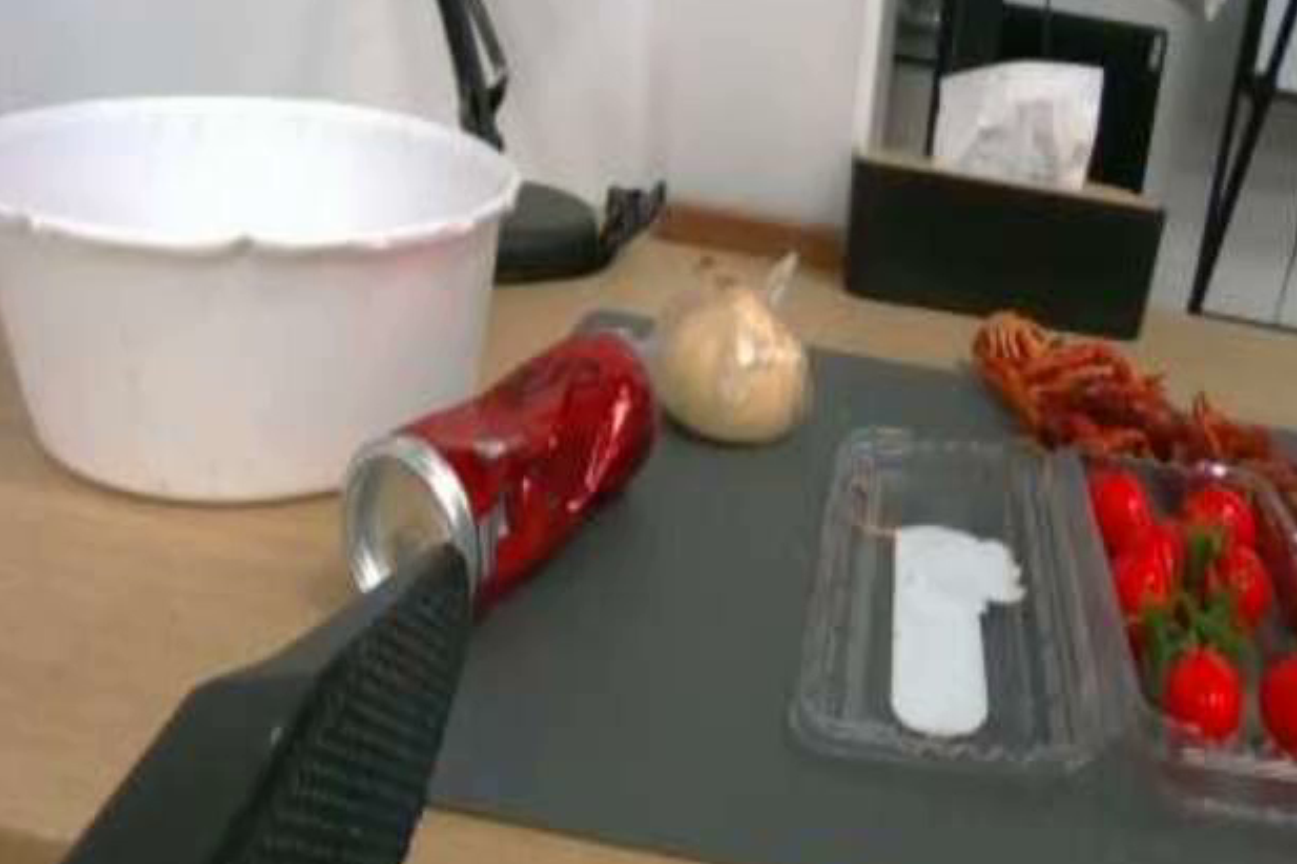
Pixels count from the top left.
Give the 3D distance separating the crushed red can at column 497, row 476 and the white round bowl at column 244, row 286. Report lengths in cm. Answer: I get 11.6cm.
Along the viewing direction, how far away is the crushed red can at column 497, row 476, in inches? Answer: It's 14.1in away.
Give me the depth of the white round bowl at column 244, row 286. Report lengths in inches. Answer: Approximately 14.9in.
